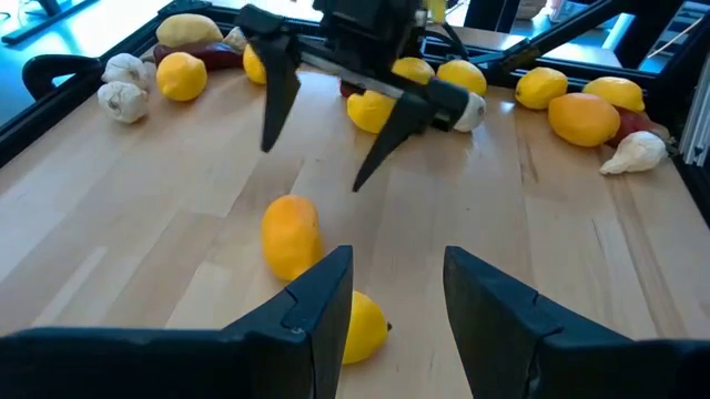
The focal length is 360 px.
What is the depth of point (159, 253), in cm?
30.5
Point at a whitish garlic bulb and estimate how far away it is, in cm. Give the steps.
Location: (122, 95)
Edge pixels: (122, 82), (122, 121)
Size in the image = 121 - 82 = 39 px
Actual size ≈ 4.2 cm
Depth = focal length * actual size / size in the image = 360 * 4.2 / 39 = 38.8 cm
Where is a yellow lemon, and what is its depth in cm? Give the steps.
Location: (181, 73)
Edge pixels: (181, 52), (181, 100)
Size in the image = 100 - 52 = 48 px
Actual size ≈ 5.7 cm
Depth = focal length * actual size / size in the image = 360 * 5.7 / 48 = 42.8 cm
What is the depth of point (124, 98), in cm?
38.5
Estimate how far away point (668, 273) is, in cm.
32.3
